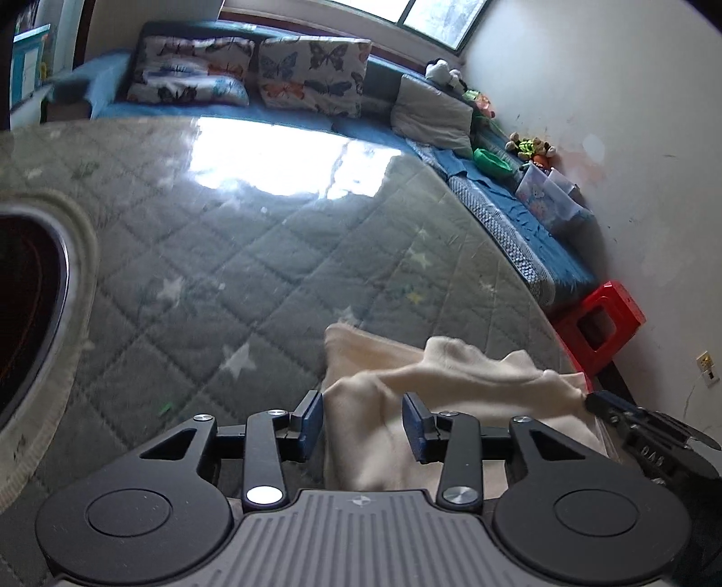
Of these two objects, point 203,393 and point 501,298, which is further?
point 501,298

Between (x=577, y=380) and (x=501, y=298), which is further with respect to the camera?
(x=501, y=298)

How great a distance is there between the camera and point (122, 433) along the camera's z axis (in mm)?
137

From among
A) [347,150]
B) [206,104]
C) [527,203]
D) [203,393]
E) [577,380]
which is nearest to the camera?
[203,393]

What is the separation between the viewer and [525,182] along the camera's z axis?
1735 millimetres

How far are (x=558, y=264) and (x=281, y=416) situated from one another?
63.98 inches

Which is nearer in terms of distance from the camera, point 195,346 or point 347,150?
point 195,346

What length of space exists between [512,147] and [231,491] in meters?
2.37

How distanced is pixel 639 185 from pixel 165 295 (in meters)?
2.12

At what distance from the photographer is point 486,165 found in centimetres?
179.4

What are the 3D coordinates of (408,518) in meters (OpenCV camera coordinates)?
(0.008, 0.036, 0.053)

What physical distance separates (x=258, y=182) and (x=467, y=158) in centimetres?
193.6

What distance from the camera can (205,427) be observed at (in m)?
0.09

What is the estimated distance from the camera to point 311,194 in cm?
34.7

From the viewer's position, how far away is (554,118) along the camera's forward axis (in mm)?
1702

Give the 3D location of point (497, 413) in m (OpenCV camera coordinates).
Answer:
(0.096, 0.069, 0.222)

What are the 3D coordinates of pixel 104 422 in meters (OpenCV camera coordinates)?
(-0.140, 0.057, 0.135)

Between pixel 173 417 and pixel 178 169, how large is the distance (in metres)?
0.27

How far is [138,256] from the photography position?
0.21m

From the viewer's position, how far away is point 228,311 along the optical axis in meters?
0.21

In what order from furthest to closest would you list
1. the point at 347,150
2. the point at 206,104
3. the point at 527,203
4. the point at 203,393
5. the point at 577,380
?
the point at 527,203
the point at 206,104
the point at 347,150
the point at 577,380
the point at 203,393

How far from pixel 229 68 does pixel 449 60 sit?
203.1 centimetres

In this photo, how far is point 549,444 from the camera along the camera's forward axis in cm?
8.4
